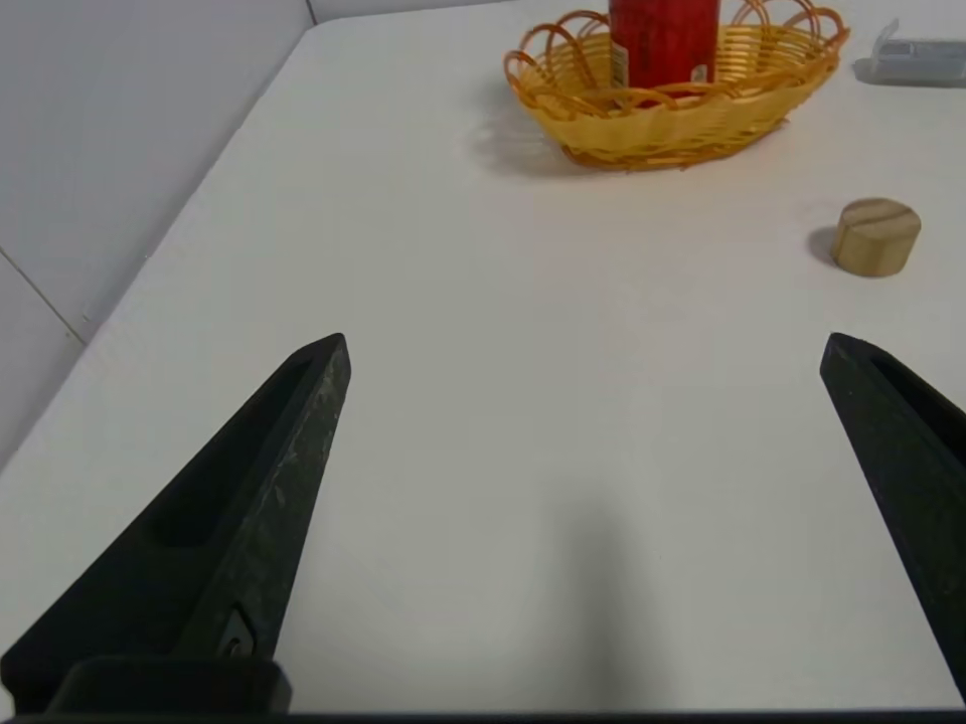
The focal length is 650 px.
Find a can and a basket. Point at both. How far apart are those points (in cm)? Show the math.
Can: at (660, 28), depth: about 33.4 cm
Basket: at (629, 129), depth: about 32.9 cm
Difference across the image: about 5.7 cm
Depth difference = 33.4 - 32.9 = 0.5 cm
Total distance = sqrt(difference across the image^2 + depth difference^2) = sqrt(5.7^2 + 0.5^2) = 5.7 cm
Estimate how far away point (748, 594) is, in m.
0.198
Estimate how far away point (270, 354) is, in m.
0.294
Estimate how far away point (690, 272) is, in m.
0.298
